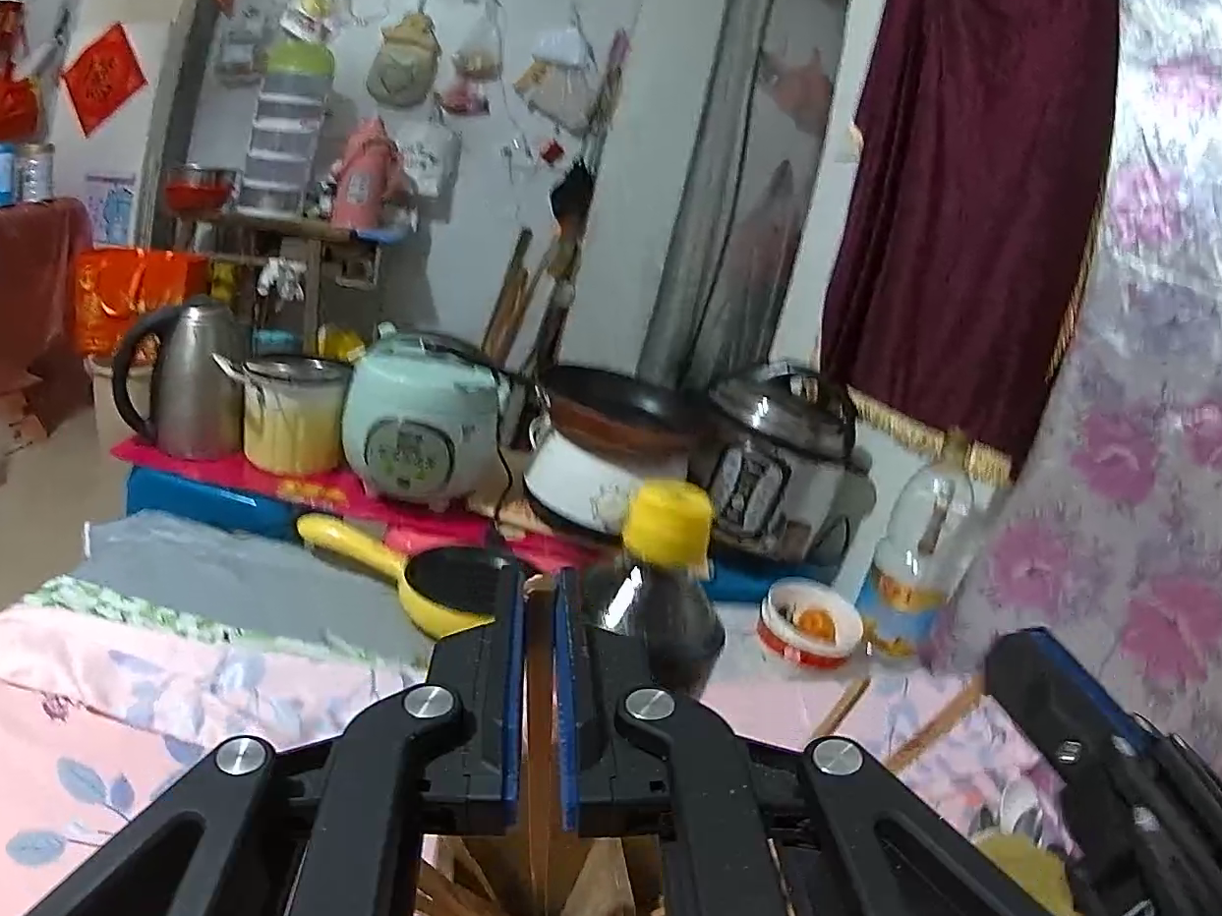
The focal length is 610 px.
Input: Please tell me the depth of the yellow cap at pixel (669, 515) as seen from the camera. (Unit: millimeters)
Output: 225 mm.
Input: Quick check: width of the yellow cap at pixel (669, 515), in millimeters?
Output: 34 mm.
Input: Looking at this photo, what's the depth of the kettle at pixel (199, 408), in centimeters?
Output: 76.3 cm.
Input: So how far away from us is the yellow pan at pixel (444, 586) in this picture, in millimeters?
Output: 568 mm.
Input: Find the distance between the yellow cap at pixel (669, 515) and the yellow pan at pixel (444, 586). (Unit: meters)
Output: 0.388 m.
